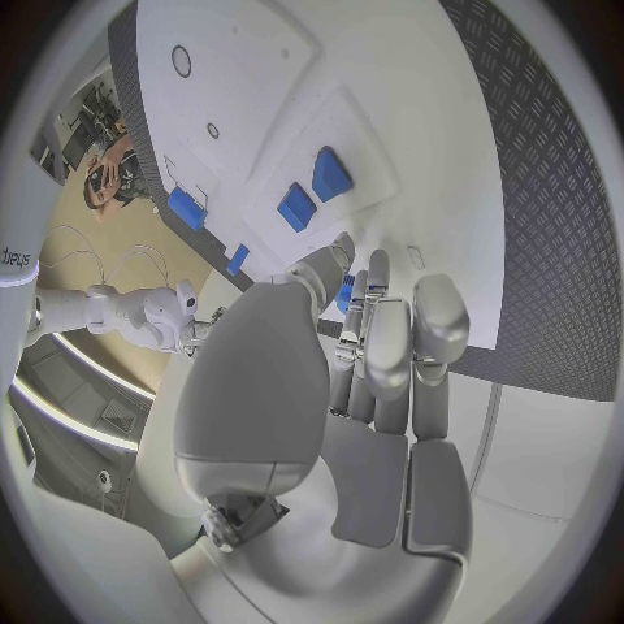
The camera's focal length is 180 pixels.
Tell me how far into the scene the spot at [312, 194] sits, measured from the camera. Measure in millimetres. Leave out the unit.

110

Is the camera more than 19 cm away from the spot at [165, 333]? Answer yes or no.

yes

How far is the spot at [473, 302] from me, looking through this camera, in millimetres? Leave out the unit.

109

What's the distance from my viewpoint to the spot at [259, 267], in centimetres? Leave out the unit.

27.9

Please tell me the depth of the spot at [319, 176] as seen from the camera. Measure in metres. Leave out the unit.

0.081

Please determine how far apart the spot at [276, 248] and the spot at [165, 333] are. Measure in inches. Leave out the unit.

9.9

